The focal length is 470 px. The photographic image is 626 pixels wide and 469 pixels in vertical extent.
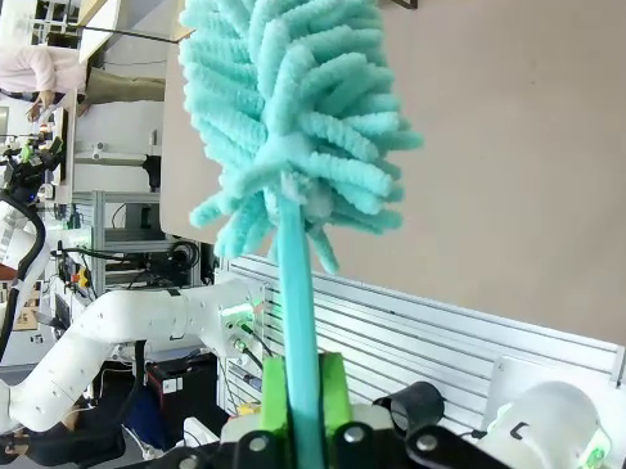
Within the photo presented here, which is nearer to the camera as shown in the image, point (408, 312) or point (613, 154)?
point (613, 154)

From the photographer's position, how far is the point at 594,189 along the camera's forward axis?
1.439 feet

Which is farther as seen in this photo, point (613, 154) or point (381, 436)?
point (613, 154)

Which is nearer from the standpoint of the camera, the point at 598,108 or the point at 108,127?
the point at 598,108

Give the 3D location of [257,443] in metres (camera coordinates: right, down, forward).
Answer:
(-0.012, 0.047, 0.099)

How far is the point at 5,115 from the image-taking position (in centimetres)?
370.4

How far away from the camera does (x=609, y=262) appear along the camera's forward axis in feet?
1.40

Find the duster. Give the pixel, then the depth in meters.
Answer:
[287, 95], 0.130 meters

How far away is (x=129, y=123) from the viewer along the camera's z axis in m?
2.89

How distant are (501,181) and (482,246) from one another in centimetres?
8.4

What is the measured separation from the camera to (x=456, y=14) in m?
0.57

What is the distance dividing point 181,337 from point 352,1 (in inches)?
37.19

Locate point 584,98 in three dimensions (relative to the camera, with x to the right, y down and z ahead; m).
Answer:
(0.296, -0.149, 0.438)

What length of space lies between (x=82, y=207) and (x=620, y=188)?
241.2 centimetres

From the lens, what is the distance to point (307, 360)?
4.86 inches

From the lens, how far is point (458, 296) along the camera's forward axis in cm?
59.2

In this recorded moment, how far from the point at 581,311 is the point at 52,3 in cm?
414.9

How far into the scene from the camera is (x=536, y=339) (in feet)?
1.87
